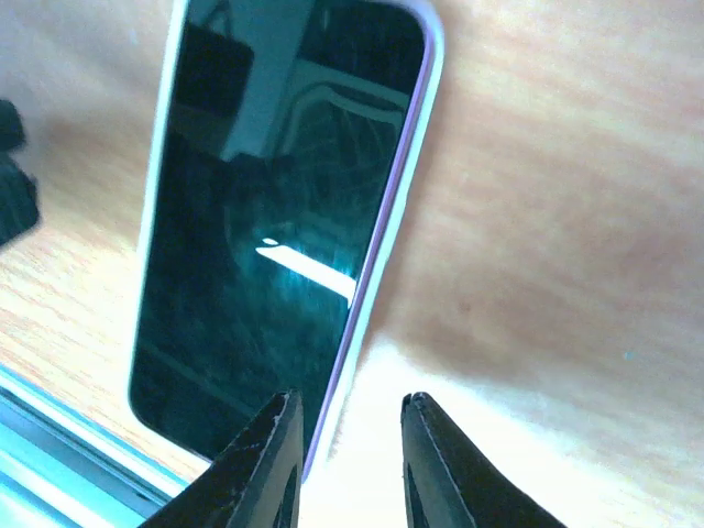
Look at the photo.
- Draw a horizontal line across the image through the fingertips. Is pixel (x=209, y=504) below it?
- Yes.
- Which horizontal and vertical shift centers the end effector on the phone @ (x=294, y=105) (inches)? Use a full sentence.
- The lateral and vertical move bringing the gripper in line with the phone is 0.6 in to the left and 2.3 in up.
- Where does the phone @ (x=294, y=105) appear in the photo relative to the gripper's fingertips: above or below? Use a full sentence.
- The phone @ (x=294, y=105) appears above the gripper's fingertips in the photo.
